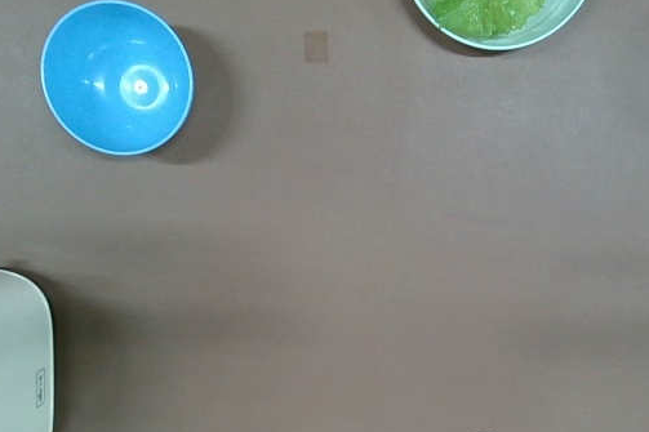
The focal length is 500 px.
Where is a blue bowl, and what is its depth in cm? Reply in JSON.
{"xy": [116, 71], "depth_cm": 48.8}
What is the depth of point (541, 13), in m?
0.493
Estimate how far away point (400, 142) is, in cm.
52.6
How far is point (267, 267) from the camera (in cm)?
54.6
